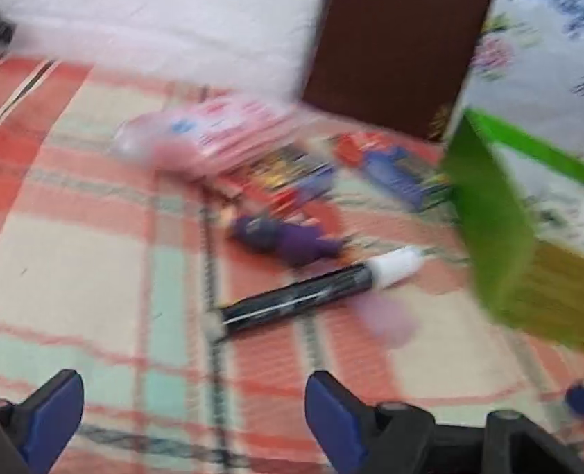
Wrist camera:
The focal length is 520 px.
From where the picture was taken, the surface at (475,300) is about 32cm away.
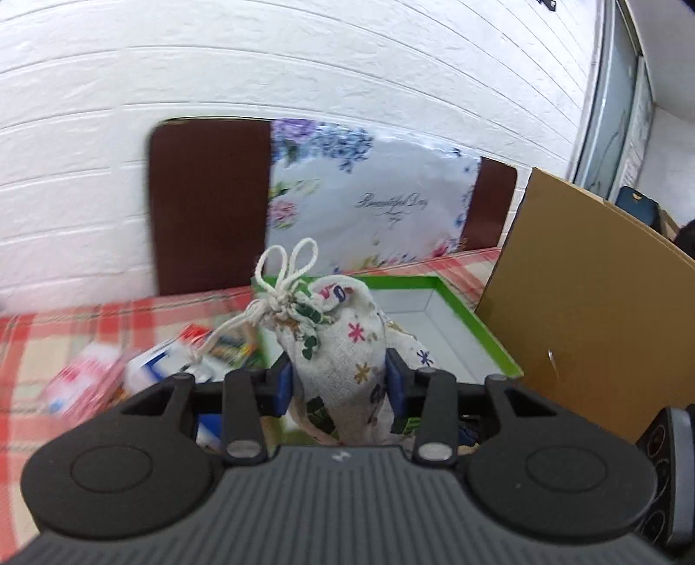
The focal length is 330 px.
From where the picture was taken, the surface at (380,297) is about 46cm away.
